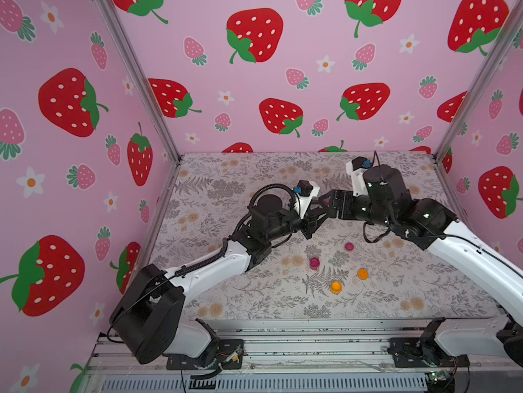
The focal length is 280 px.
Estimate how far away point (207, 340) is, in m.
0.63
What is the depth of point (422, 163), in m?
1.22
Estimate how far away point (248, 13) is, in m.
0.84
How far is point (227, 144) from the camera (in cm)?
121.9
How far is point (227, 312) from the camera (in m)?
0.83
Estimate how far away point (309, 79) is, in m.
1.01
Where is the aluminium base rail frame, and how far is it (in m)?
(380, 356), 0.756 m
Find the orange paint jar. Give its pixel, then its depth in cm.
(337, 286), 85.8 cm
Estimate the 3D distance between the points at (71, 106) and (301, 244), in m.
0.76
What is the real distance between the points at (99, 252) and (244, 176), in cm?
56.2
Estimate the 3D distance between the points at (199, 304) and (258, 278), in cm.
19.0
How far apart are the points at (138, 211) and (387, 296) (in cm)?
89.4
